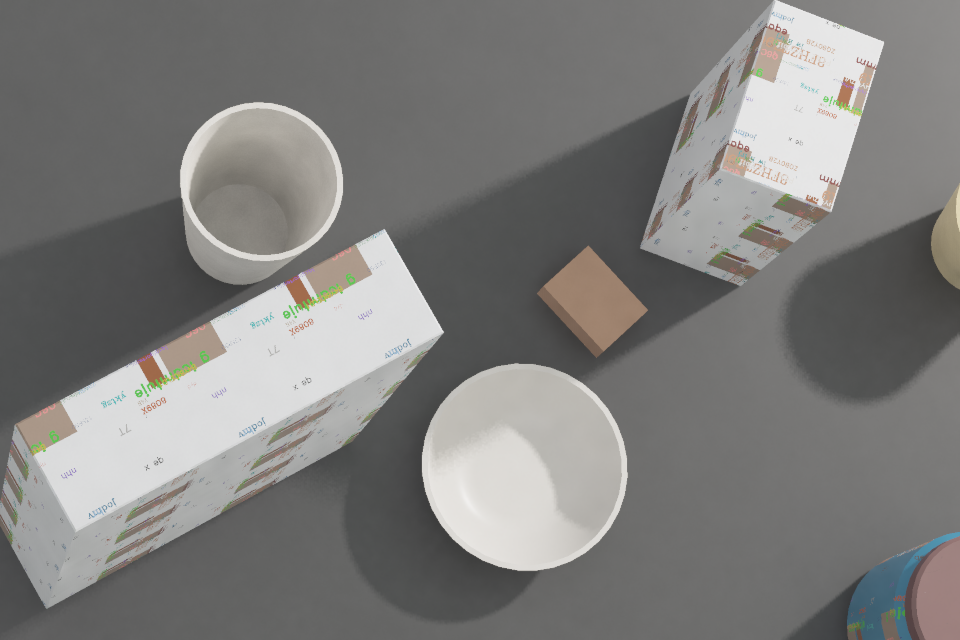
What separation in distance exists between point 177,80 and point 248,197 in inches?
2.97

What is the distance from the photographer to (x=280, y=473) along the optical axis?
1.564 metres

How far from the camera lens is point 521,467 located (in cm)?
162.8

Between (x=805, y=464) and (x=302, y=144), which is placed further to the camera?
(x=805, y=464)

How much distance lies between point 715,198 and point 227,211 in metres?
0.267

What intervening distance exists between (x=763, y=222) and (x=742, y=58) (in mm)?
85

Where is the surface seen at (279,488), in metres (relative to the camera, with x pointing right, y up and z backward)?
(-0.106, -0.089, -1.606)

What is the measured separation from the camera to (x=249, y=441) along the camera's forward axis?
4.356 ft

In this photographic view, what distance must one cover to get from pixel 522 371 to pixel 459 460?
5.9 cm

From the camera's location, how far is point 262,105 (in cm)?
153.2

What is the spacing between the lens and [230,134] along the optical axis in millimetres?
1557

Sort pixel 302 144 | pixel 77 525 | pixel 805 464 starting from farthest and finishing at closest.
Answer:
pixel 805 464 > pixel 302 144 > pixel 77 525

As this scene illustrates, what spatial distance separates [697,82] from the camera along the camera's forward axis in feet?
5.563

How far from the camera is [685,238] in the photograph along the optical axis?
1626 mm

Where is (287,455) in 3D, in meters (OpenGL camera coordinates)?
(-0.094, -0.066, -1.490)

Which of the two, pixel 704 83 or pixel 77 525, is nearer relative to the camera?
pixel 77 525

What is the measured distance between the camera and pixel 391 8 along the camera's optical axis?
167.2 cm

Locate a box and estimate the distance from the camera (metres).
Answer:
(762, 144), 1.510 metres
